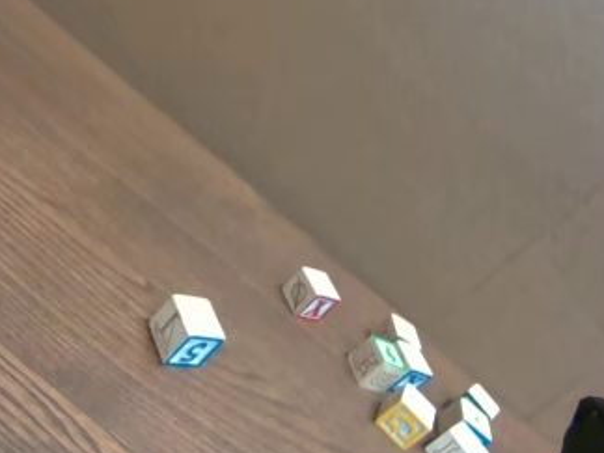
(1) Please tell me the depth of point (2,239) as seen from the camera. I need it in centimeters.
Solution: 33.3 cm
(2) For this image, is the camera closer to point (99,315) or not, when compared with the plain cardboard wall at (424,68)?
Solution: yes
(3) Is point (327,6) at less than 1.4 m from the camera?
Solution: yes
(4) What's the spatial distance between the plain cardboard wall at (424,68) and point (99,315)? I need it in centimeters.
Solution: 39.4 cm
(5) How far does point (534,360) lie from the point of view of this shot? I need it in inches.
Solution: 26.2 in
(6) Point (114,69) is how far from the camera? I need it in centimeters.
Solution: 65.2 cm
